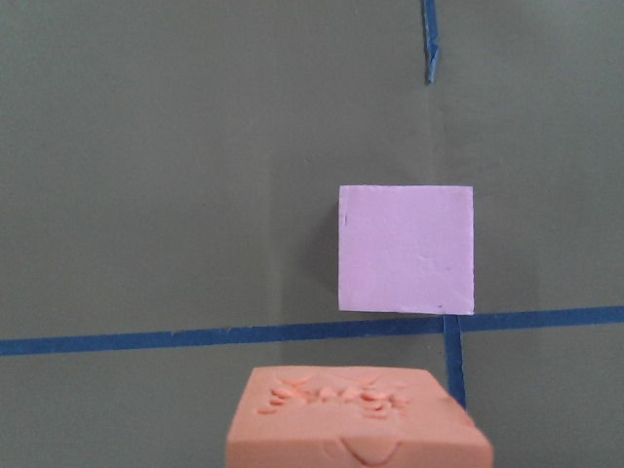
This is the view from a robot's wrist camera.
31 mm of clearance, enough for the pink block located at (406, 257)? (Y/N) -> N
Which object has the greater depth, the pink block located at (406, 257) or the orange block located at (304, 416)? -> That would be the pink block.
